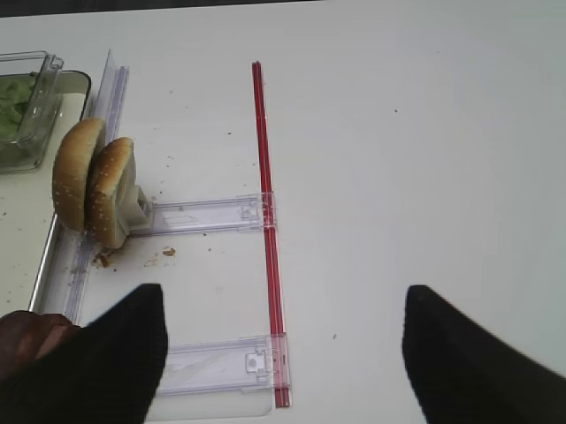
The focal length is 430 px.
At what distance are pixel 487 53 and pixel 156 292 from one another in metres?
0.567

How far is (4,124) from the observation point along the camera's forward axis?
1.459 ft

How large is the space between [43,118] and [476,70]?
0.500 meters

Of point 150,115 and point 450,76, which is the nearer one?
point 150,115

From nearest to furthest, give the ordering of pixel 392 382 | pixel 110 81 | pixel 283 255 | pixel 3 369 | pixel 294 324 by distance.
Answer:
pixel 3 369, pixel 392 382, pixel 294 324, pixel 283 255, pixel 110 81

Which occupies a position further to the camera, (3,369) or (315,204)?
(315,204)

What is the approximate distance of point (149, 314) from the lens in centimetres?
10.6

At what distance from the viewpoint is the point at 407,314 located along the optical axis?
115 millimetres

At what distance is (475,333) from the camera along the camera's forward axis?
0.294 feet

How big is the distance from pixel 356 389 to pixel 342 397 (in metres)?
0.012

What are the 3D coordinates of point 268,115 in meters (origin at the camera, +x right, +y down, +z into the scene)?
(-0.019, -0.095, 0.488)

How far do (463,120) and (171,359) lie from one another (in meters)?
0.384

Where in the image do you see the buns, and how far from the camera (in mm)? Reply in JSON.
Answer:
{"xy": [106, 184], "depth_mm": 323}

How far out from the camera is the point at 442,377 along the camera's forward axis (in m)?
0.094

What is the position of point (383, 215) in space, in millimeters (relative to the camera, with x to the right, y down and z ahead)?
(92, 15, 406)

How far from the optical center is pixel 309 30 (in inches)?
23.13

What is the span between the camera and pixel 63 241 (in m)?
0.390

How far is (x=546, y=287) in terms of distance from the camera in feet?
1.189
